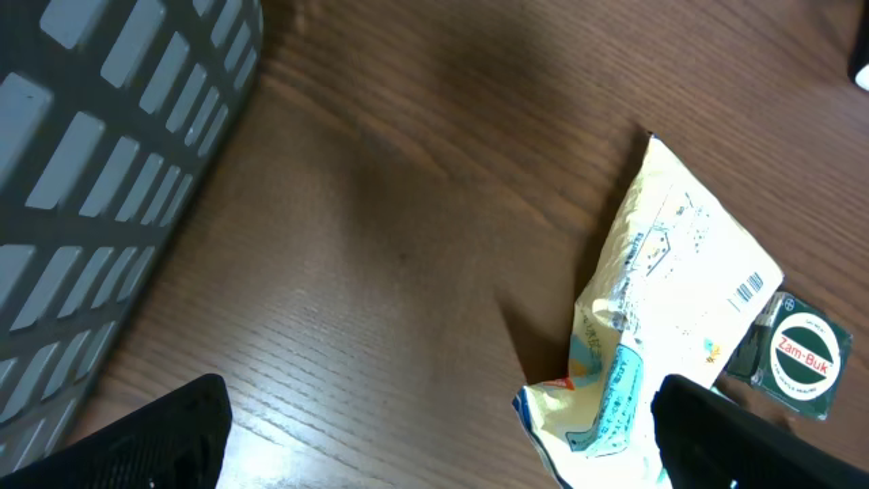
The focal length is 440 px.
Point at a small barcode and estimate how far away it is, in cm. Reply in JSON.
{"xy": [750, 287], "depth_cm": 26.4}
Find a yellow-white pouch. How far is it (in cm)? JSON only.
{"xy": [686, 280], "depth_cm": 24.9}
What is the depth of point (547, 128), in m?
0.29
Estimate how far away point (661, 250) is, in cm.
24.2
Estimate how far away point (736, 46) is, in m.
0.32
